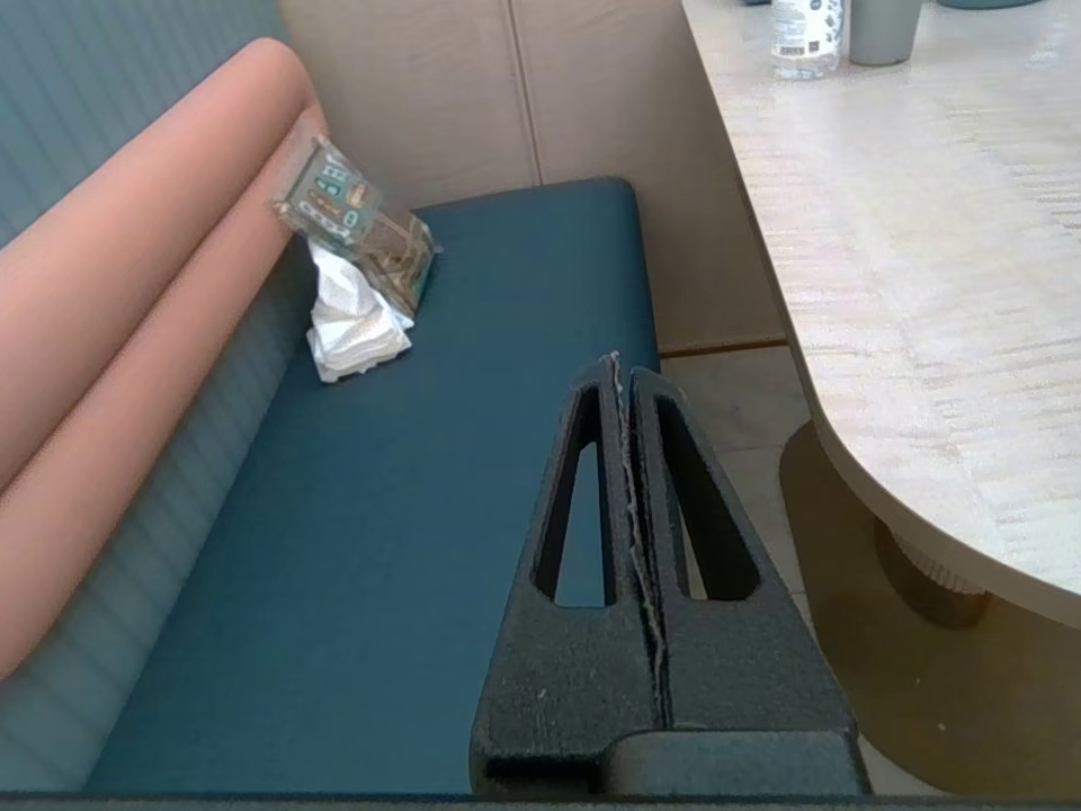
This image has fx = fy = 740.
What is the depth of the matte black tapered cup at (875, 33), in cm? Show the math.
Real size ≈ 6.2 cm
Endpoints: (850, 33), (914, 33)
Size in the image = 914 - 850 = 64 px
Depth = focal length · real size / size in the image = 740 · 6.2 / 64 = 71.7 cm
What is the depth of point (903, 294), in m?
0.447
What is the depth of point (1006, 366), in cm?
38.5
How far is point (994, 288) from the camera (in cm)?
43.7
